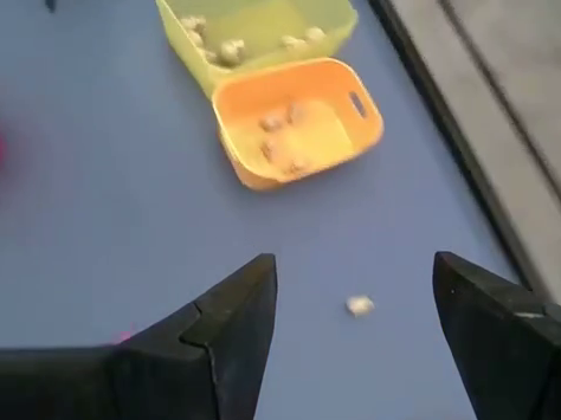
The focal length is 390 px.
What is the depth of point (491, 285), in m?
0.082
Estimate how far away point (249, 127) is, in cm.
41.0
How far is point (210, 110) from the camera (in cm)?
40.8
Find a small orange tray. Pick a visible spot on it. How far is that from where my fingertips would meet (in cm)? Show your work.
Where the fingertips would meet: at (355, 277), depth ≈ 10.9 cm
Small orange tray: at (315, 88), depth ≈ 42.8 cm
Forward = object depth − fingertip depth = 42.8 − 10.9 = 31.9 cm
Right of the fingertips ≈ -1.3 cm
Down from the fingertips ≈ -15.6 cm
Distance = √(forward² + right² + down²) = √(31.9² + (-1.3)² + (-15.6)²) = 35.5 cm
